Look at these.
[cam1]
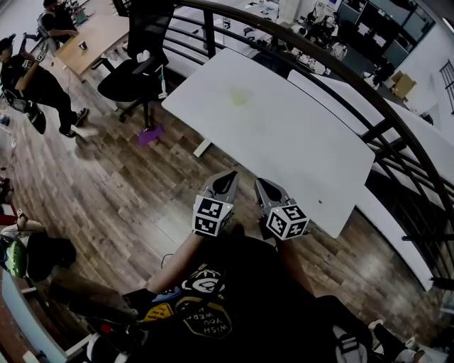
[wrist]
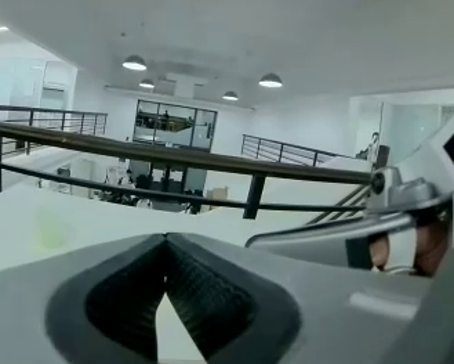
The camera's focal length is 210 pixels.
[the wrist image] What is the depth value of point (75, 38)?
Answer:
2.79 m
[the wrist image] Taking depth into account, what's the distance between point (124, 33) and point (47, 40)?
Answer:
2.11 m
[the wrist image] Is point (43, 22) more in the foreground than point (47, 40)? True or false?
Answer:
true
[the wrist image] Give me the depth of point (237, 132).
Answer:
7.69 m
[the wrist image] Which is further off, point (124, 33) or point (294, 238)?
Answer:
point (124, 33)
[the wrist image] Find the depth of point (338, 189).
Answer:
3.28 m
